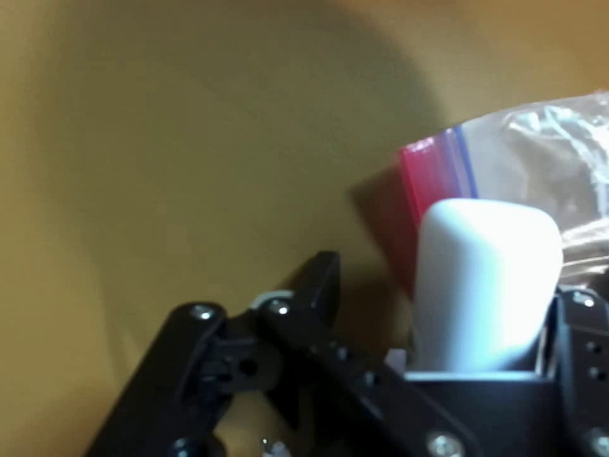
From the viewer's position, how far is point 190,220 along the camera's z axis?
0.17 metres

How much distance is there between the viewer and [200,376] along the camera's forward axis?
0.334ft

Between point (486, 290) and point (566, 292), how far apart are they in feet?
0.12

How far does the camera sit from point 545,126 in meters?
0.15

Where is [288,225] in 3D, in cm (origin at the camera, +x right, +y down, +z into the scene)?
(-0.6, -0.1, 16.8)

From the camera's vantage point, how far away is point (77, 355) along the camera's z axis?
181mm

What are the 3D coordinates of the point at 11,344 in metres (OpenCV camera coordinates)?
(-0.110, 0.044, 0.182)

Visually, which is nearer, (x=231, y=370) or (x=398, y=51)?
(x=231, y=370)

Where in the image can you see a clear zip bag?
[577,152]

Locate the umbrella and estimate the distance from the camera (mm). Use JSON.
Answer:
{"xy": [481, 279], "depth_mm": 110}

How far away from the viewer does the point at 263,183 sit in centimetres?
16.8

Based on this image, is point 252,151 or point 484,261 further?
point 252,151

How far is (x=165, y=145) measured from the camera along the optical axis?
171 millimetres

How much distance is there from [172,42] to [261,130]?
4.4 centimetres

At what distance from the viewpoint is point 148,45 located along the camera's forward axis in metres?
0.17

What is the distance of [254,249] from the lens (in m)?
0.17

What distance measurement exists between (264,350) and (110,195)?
97 mm

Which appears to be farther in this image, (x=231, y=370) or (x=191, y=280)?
(x=191, y=280)
